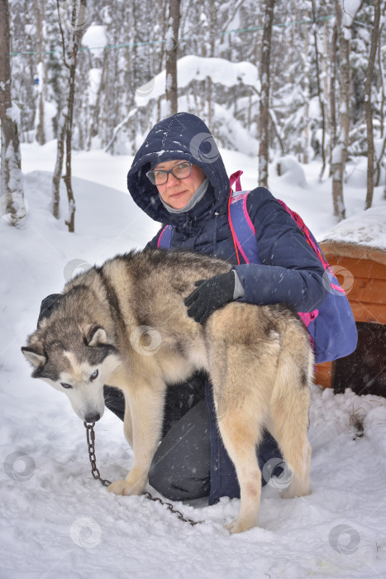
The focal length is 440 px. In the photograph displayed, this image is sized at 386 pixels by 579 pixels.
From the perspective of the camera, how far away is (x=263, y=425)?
96.1 inches

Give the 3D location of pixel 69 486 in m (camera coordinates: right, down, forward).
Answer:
(-0.78, 1.24, 2.75)

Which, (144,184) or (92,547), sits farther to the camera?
(144,184)

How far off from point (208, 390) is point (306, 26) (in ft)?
81.2

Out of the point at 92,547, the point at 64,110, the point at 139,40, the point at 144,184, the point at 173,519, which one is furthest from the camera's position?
the point at 139,40

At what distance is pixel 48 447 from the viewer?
323 centimetres

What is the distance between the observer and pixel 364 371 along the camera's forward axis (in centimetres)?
429

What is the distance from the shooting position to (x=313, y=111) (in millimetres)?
21312

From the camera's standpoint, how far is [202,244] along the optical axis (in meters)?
3.13

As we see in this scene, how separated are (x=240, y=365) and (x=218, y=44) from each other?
24249mm

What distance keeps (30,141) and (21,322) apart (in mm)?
31857

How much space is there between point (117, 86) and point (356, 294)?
91.1ft

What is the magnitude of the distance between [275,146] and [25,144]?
1623 cm

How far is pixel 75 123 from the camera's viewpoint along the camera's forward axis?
3241 centimetres

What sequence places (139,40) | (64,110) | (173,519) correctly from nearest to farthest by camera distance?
1. (173,519)
2. (64,110)
3. (139,40)

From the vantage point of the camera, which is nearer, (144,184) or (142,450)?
(142,450)

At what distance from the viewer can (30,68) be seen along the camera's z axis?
105ft

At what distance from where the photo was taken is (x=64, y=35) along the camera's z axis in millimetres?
7938

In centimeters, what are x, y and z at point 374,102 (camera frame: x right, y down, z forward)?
(668, -691, 1617)

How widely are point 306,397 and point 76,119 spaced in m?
34.6

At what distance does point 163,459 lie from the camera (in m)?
3.02

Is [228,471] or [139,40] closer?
[228,471]

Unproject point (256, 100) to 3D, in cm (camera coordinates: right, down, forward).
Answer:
(370, -1098, 2547)
